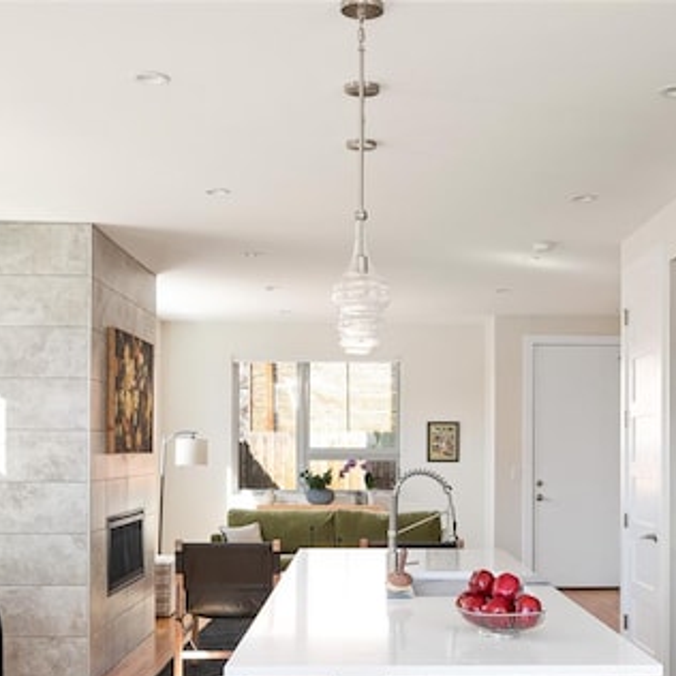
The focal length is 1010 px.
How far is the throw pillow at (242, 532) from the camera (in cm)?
766.4
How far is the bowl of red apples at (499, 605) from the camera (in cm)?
260.2
